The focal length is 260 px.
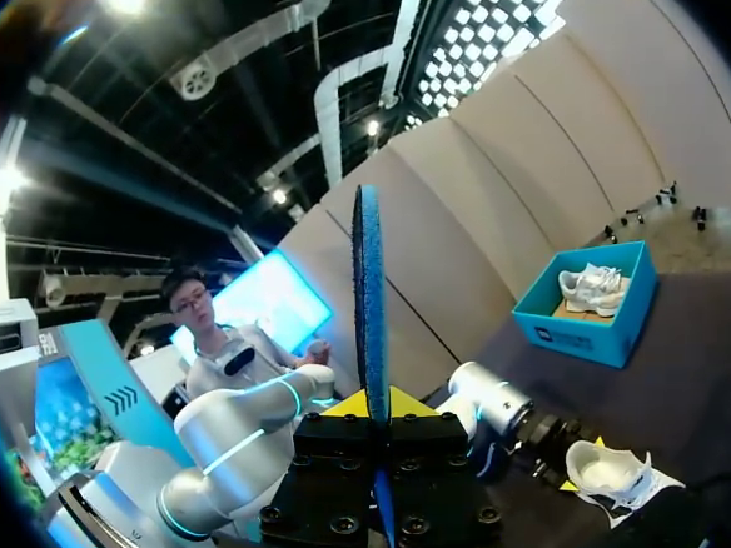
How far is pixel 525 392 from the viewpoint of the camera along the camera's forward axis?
56.2 cm

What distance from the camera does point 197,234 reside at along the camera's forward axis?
5.103 meters

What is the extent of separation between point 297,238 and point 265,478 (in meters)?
1.887

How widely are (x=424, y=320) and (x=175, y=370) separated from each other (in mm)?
2856

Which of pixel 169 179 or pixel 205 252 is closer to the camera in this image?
pixel 169 179

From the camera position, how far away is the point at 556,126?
5.342 ft

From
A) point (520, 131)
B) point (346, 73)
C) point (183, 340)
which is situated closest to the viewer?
point (183, 340)

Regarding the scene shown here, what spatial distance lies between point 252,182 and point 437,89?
15.184ft

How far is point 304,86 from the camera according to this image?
12.965 ft

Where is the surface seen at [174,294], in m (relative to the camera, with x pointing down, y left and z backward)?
(0.059, 0.669, -0.745)

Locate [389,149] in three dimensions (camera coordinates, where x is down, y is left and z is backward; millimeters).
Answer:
(-934, -170, -1813)

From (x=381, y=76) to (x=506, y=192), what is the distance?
4.634 m

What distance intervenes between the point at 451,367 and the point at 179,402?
105.06 inches

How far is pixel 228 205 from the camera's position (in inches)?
217.68

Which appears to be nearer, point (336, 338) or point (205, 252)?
point (336, 338)

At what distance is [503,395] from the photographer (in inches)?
16.59

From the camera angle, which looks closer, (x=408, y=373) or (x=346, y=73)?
(x=408, y=373)

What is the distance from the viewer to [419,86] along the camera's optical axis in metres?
4.963

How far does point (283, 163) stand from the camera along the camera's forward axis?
18.170ft

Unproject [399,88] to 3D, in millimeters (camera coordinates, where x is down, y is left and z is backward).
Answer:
(-4601, -756, -5287)

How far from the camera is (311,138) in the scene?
5409mm

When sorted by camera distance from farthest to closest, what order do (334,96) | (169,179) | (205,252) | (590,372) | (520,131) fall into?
(205,252) > (334,96) > (169,179) > (520,131) > (590,372)

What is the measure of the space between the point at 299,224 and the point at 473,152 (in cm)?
159.4
